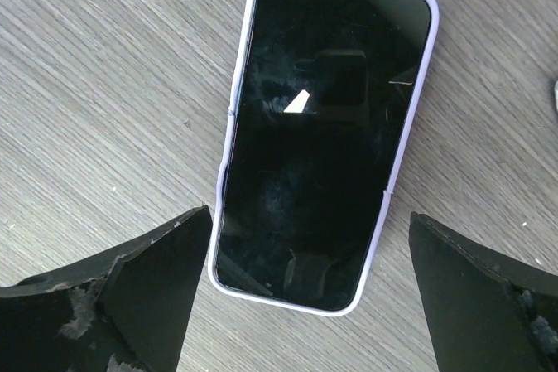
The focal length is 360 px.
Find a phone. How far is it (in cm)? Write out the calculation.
Location: (338, 36)
Endpoints: (227, 123), (402, 154)
Apparent span = √((402 − 227)² + (154 − 123)²) = 178 px
Real span ≈ 7.5 cm
Depth = focal length × real span ÷ apparent span = 360 × 7.5 ÷ 178 = 15.2 cm
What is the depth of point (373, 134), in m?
0.151
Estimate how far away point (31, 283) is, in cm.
7.3
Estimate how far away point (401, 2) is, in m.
0.138
